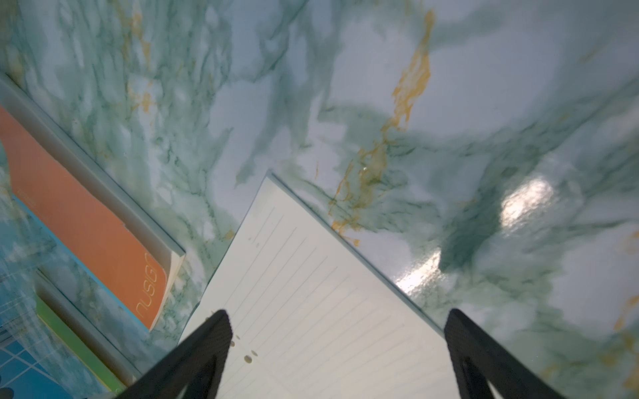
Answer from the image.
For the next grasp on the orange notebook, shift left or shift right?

Left

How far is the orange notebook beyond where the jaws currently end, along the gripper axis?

Approximately 113 millimeters

